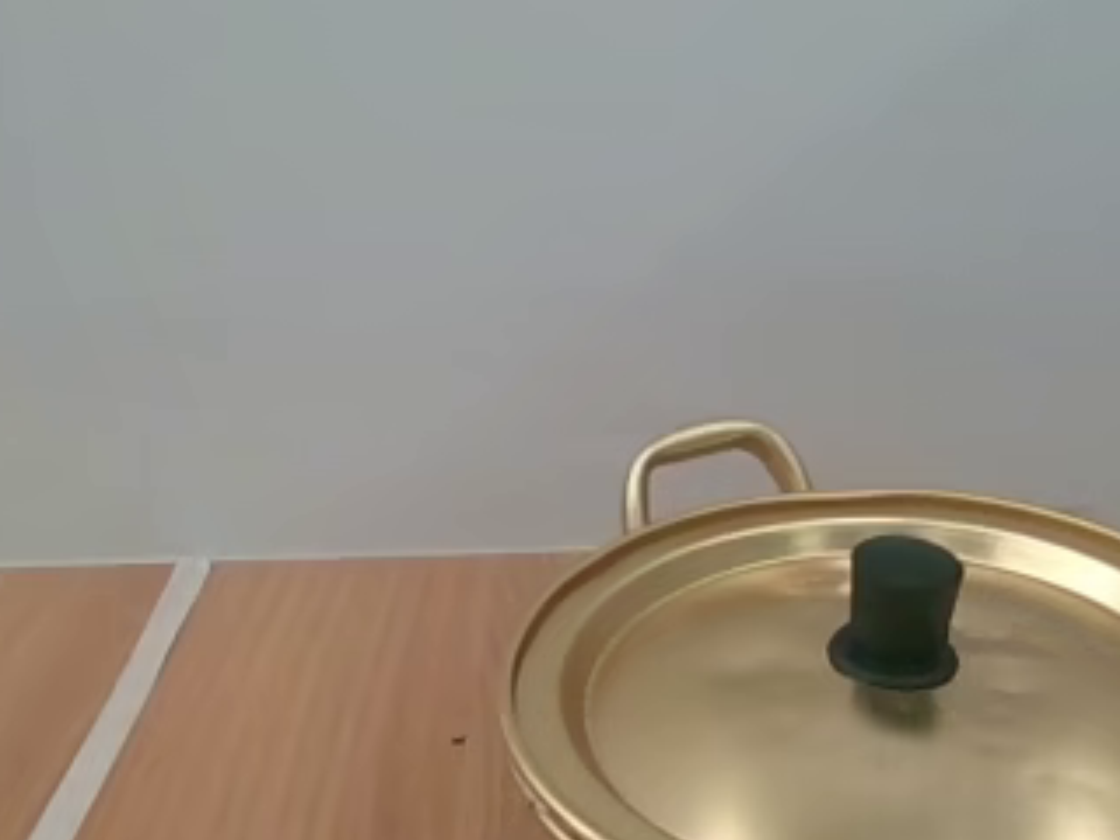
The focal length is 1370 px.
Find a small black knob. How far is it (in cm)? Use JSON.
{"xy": [890, 645], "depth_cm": 28.1}
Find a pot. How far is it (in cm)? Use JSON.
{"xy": [943, 768], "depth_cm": 26.0}
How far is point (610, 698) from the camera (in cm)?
29.3
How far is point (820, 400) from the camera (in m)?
0.480
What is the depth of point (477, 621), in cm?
46.0
